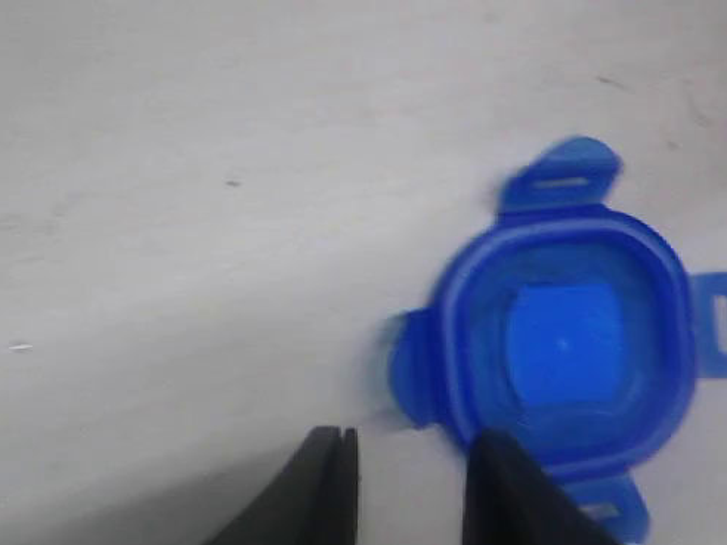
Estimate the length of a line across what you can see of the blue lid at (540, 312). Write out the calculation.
Real size: about 8.1 cm
Edge pixels: (467, 245), (673, 432)
Apparent size = sqrt((673 - 467)^2 + (432 - 245)^2) = 278 px
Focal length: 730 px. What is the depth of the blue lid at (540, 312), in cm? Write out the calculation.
Distance from the camera = focal length * real size / apparent size = 730 * 8.1 / 278 = 21.3 cm
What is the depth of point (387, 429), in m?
0.21
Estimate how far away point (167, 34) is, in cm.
19.9
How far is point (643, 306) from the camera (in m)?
0.22
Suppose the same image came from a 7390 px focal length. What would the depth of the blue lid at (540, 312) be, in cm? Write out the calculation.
Distance from the camera = focal length * real size / apparent size = 7390 * 8.1 / 278 = 215.3 cm
